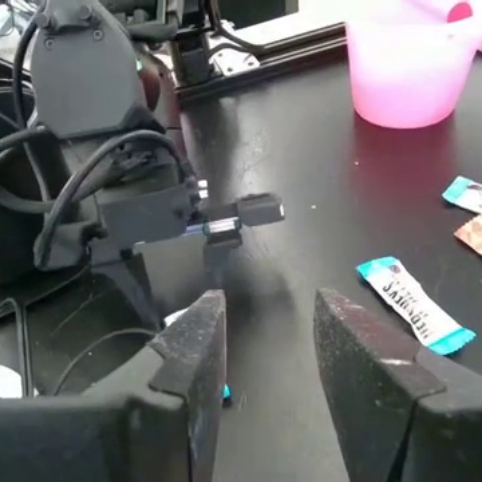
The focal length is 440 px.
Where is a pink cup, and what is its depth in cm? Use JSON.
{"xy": [413, 51], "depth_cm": 40.3}
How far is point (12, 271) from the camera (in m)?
0.392
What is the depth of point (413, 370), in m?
0.065
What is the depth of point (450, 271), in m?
0.345
